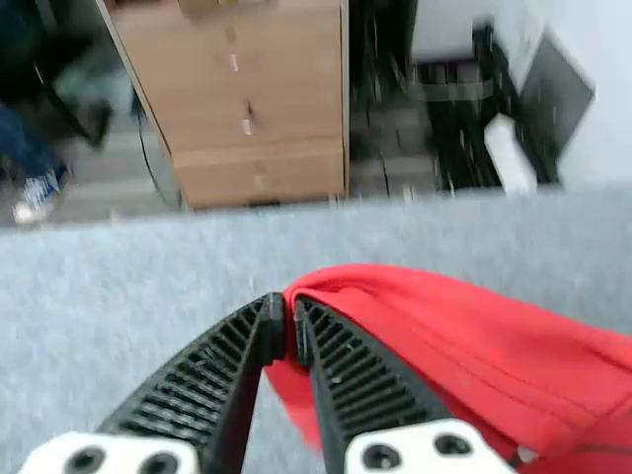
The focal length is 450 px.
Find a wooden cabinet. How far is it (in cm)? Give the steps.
Pixel: (248, 89)
Edge pixels: (143, 104), (348, 104)
Size in pixels = 348 - 143 = 205 px
Physical size ≈ 51.3 cm
Depth = focal length * physical size / size in pixels = 450 * 51.3 / 205 = 112.6 cm
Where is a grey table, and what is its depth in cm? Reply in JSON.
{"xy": [119, 297], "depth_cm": 47.0}
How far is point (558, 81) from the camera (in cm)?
93.1
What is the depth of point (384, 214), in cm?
49.1
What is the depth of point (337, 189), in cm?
136.7
